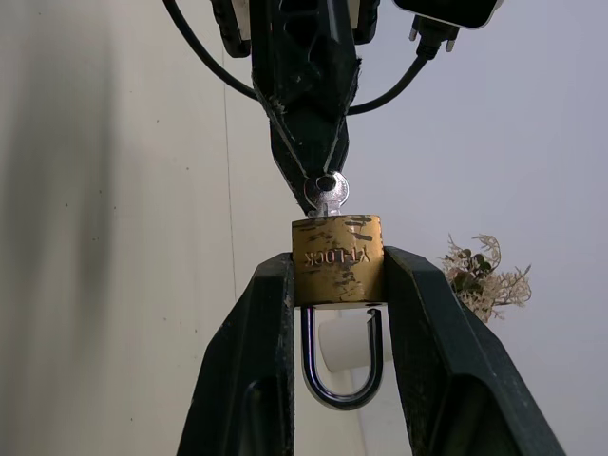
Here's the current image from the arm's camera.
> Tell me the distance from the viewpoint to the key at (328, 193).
About 10.7 cm.
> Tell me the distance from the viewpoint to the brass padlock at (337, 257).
About 9.3 cm.
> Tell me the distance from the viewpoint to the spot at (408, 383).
About 7.5 cm.
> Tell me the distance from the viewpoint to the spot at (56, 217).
About 17.6 cm.
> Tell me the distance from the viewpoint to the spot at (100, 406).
About 17.3 cm.
